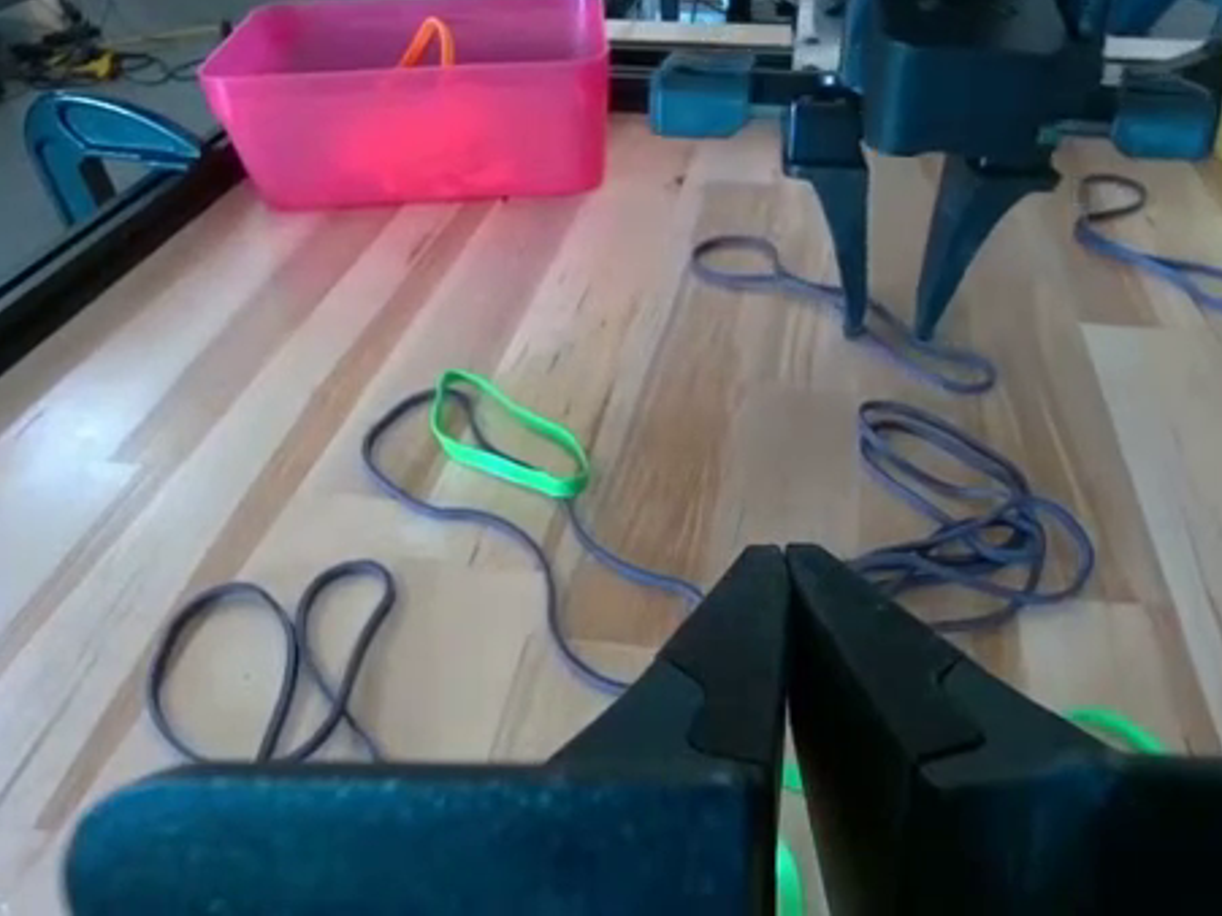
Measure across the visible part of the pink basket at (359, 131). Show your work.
Actual size ≈ 17.6 cm
Edges: (211, 109), (606, 91)
Size in pixels = √((606 - 211)² + (109 - 91)²) = 395 px
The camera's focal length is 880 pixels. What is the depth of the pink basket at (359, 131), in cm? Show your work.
Distance from the camera = focal length · actual size / size in pixels = 880 · 17.6 / 395 = 39.2 cm
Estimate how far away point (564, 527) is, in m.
0.266
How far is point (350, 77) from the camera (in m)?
0.383
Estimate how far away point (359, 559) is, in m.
0.257
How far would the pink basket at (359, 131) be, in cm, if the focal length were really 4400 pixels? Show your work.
Distance from the camera = focal length · actual size / size in pixels = 4400 · 17.6 / 395 = 196.1 cm
